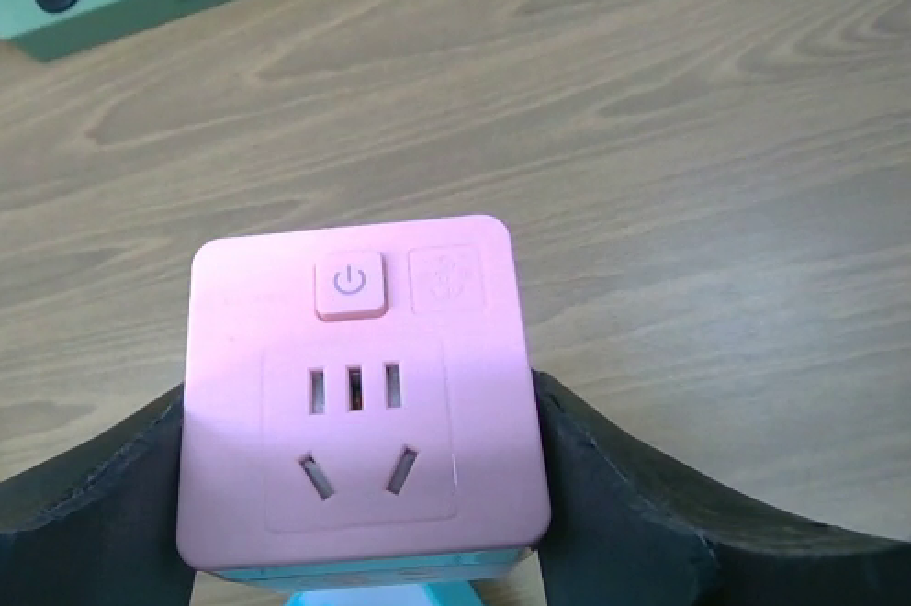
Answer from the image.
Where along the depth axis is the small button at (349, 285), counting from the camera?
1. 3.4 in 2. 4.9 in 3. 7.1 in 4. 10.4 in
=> 2
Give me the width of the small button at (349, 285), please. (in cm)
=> 1.2 cm
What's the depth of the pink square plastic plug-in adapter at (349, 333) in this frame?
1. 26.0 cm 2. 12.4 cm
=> 2
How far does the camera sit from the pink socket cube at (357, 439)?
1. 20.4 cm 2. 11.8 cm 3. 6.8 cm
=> 2
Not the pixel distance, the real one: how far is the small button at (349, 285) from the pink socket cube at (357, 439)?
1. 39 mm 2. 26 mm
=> 2
